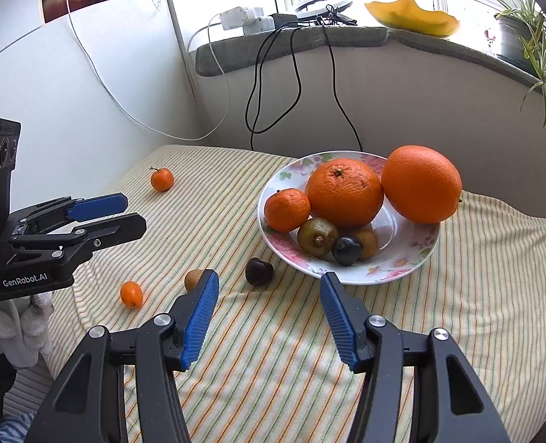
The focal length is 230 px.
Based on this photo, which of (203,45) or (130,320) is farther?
(203,45)

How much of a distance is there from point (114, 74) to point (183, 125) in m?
0.235

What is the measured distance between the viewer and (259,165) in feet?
1.084

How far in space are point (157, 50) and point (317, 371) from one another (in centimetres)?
62.7

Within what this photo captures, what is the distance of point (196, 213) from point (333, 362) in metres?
0.226

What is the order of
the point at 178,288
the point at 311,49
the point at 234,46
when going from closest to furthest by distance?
the point at 178,288 < the point at 311,49 < the point at 234,46

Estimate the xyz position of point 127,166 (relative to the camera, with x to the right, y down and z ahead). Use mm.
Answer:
(-315, -118, 416)

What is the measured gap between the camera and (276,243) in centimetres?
19.2

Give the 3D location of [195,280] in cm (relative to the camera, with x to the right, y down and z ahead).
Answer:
(-6.6, 5.1, 18.6)

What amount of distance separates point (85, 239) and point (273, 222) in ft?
0.470

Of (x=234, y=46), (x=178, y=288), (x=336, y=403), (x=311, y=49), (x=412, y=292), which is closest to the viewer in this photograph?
(x=336, y=403)

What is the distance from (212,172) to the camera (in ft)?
1.112

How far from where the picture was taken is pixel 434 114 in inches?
11.61

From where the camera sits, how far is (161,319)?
73 mm

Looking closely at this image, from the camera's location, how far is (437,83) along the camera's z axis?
254mm

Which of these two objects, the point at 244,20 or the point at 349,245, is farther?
the point at 244,20

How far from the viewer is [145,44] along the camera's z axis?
0.336 meters

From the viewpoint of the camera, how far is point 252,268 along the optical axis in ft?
0.632

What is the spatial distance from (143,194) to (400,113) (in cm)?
46.7

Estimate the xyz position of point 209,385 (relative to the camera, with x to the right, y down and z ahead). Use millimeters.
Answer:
(-47, 124, 135)

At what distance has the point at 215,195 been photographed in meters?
0.296

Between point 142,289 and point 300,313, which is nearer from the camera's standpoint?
point 300,313

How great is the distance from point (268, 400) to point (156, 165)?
42.6cm
